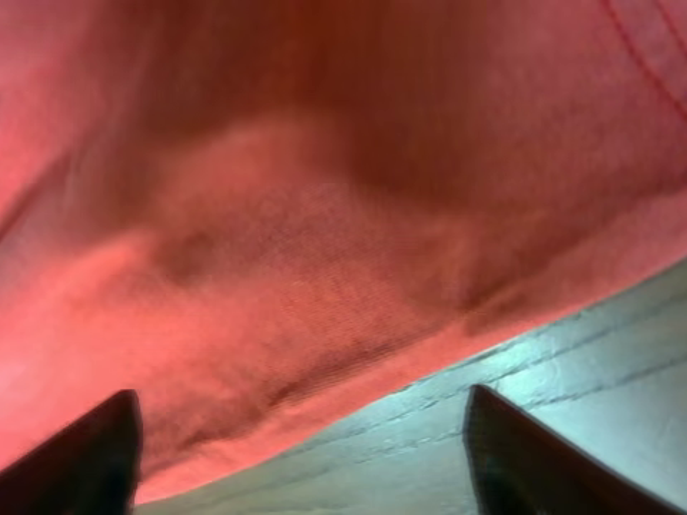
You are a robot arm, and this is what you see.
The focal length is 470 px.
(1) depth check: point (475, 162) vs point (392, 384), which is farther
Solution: point (392, 384)
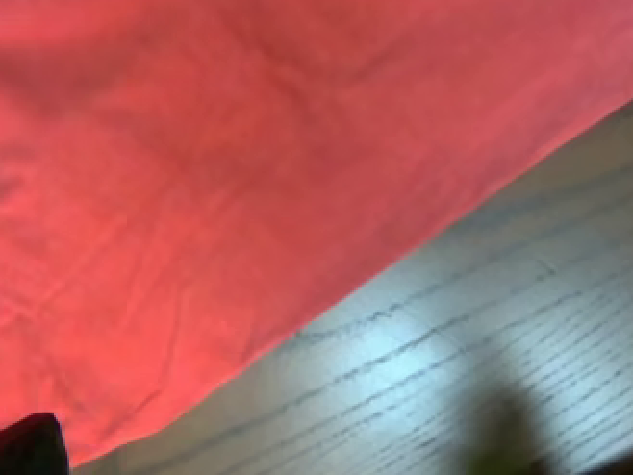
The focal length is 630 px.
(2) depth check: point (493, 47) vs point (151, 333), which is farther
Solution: point (151, 333)
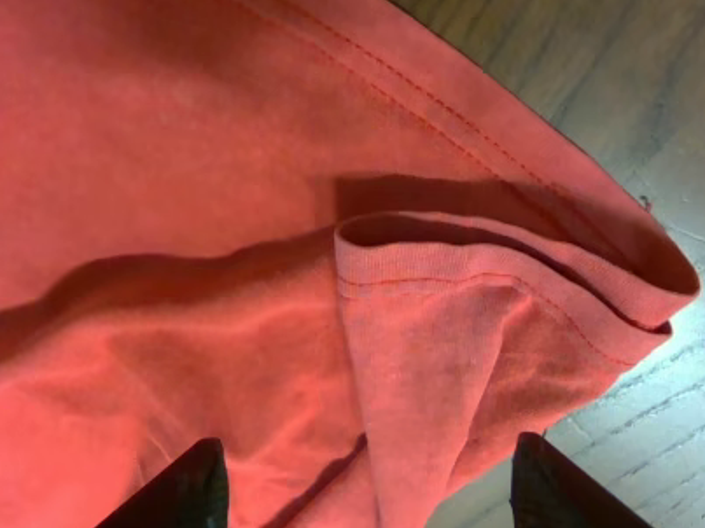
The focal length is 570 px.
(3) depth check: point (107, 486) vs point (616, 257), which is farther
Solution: point (107, 486)
